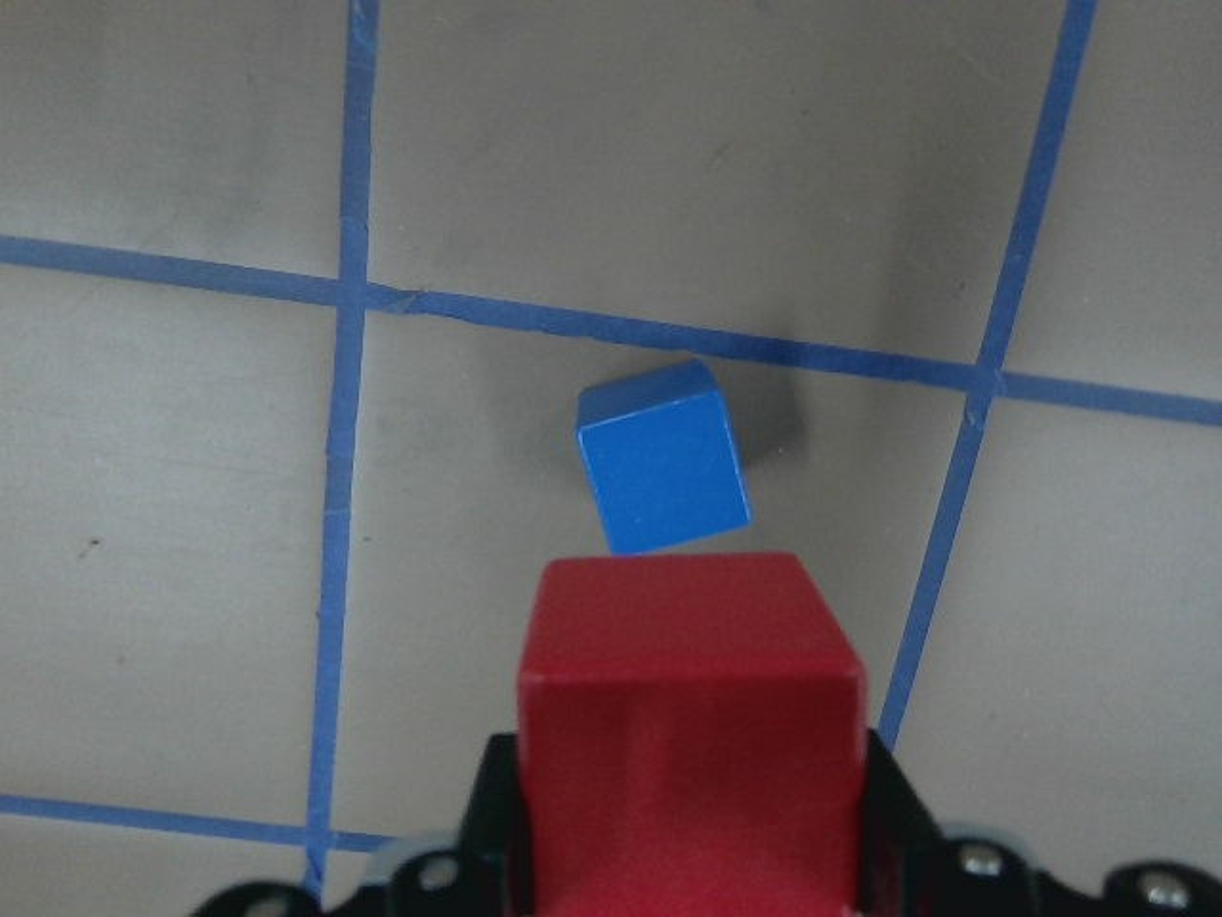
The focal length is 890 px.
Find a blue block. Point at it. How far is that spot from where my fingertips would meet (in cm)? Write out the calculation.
Where the fingertips would meet: pixel (680, 778), depth ≈ 16.0 cm
Blue block: pixel (655, 438), depth ≈ 28.7 cm
Ahead = object depth - fingertip depth = 28.7 - 16.0 = 12.7 cm
Right of the fingertips ≈ 0.1 cm
Down from the fingertips ≈ -6.4 cm
Straight-line distance = √(ahead² + right² + down²) = √(12.7² + 0.1² + (-6.4)²) = 14.2 cm
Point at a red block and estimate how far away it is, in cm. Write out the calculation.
Pixel: (694, 686)
Edge pixels: (520, 735), (865, 735)
Size in pixels = 865 - 520 = 345 px
Physical size ≈ 4.9 cm
Depth = focal length × physical size / size in pixels = 890 × 4.9 / 345 = 12.6 cm
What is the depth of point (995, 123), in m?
0.308
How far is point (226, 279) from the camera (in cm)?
31.8
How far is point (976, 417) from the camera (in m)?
0.340
